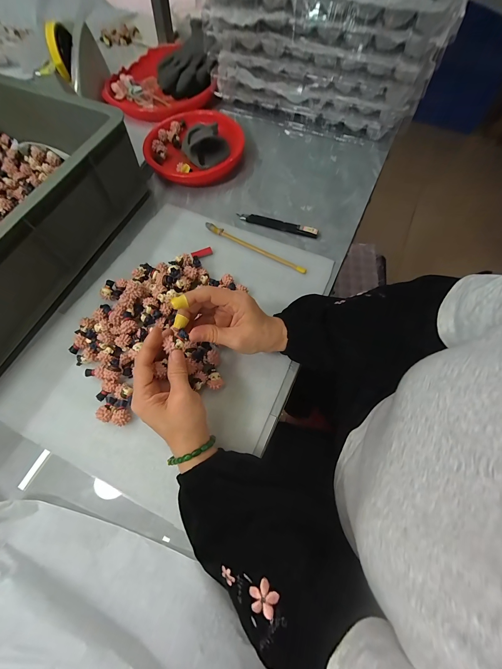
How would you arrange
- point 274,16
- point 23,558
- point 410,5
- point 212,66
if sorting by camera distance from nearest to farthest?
1. point 23,558
2. point 410,5
3. point 274,16
4. point 212,66

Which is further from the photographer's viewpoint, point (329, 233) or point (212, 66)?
point (212, 66)

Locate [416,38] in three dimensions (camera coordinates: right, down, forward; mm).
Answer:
(249, -447, 398)

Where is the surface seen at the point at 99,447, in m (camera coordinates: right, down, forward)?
(-0.183, 0.136, 0.319)

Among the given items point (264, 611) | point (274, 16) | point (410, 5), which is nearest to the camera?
point (264, 611)

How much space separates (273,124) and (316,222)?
0.29m

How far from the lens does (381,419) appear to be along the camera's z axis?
0.29 m

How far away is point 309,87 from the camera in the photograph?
49.7 cm

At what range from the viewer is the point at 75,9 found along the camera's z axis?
2.384 ft

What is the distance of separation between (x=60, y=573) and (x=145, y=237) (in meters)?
0.44

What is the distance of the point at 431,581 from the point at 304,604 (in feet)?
0.37

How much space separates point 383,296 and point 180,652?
0.42 meters

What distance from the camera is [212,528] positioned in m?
0.25

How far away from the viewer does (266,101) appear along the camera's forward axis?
54.6 cm

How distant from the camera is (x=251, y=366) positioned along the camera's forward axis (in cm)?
35.5

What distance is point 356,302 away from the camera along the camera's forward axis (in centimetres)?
34.3

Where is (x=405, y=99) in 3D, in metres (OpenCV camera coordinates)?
(0.271, -0.413, 0.464)

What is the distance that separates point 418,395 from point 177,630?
313 mm

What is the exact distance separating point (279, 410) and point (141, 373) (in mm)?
175

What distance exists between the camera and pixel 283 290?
394 mm

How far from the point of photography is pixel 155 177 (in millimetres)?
498

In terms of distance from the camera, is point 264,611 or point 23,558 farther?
point 23,558
